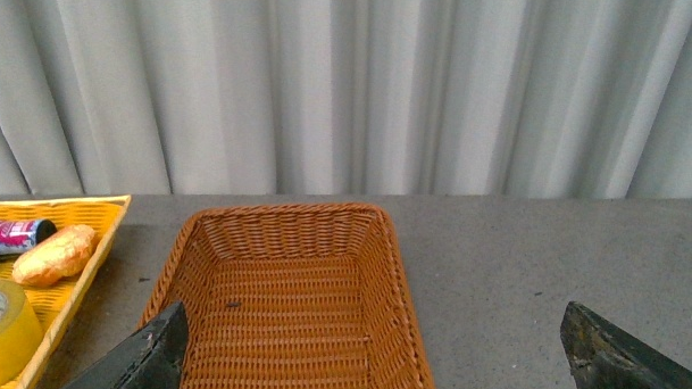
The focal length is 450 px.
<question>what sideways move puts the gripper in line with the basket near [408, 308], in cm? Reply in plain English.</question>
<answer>The left-right offset of the basket near [408, 308] with respect to the end effector is 6.2 centimetres right.</answer>
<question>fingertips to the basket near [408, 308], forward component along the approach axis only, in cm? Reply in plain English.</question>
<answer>Looking down the gripper's axis, the fingertips are behind the basket near [408, 308] by 22.9 centimetres.</answer>
